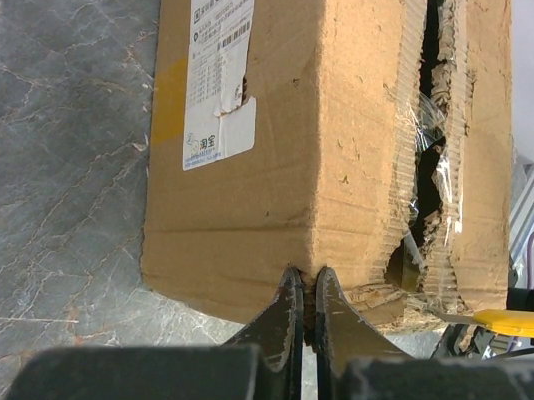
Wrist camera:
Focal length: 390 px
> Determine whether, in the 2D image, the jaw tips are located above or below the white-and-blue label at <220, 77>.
below
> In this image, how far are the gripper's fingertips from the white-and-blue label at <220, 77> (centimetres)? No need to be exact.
about 11 centimetres
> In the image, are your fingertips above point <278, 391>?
yes
